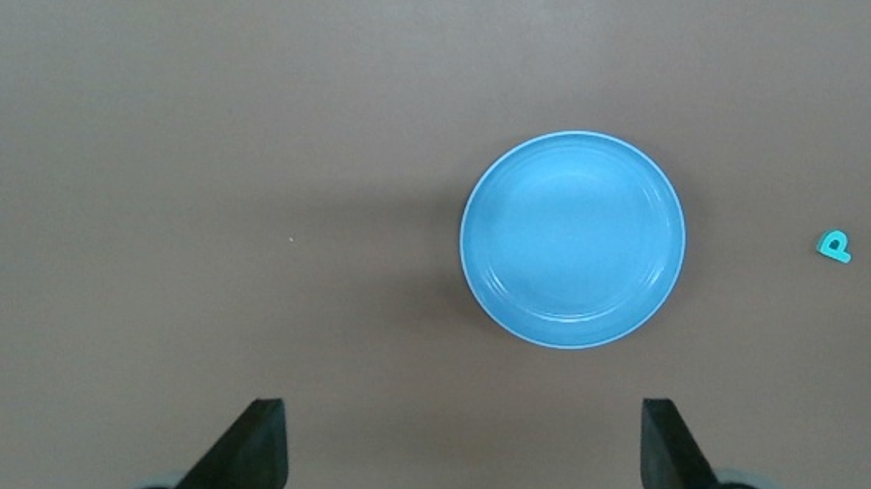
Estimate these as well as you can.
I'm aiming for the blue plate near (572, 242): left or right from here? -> right
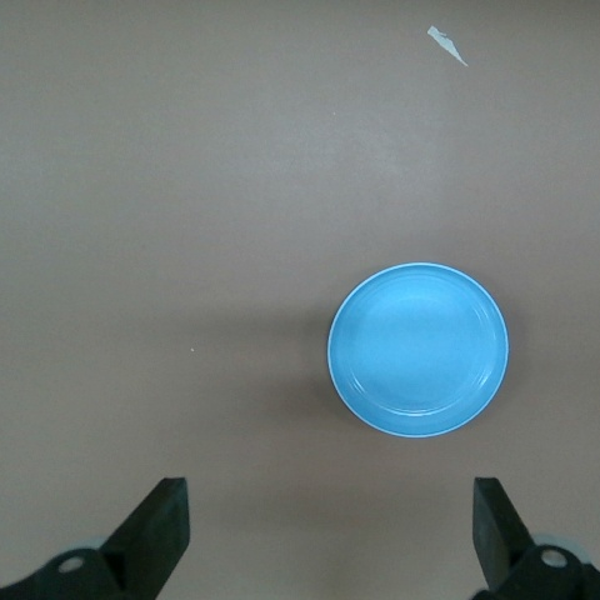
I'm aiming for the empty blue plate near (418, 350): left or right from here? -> right
